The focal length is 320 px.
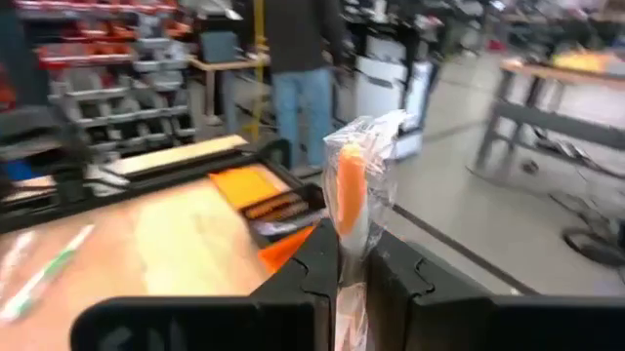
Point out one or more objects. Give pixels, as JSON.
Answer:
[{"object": "wrapped toothbrush", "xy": [349, 185]}]

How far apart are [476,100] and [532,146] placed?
188.7 cm

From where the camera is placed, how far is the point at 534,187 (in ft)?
7.794

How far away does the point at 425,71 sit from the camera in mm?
2360

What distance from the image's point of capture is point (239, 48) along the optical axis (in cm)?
216.3

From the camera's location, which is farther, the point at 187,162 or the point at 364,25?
the point at 364,25

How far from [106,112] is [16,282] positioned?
5.794ft

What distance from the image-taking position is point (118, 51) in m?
1.835

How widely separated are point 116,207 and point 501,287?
166.7cm

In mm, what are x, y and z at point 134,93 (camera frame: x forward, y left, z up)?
(1943, 1113, 518)

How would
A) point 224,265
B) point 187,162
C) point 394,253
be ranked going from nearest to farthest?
point 394,253 → point 224,265 → point 187,162

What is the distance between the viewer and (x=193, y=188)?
0.647 meters

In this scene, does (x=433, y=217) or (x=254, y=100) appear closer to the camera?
(x=433, y=217)

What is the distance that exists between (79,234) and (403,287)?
0.611 m

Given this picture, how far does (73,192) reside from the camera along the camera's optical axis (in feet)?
1.800

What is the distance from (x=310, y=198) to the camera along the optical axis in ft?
1.910

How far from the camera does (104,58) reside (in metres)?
1.795

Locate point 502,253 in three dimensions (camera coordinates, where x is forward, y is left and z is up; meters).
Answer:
(1.736, -1.049, -0.426)
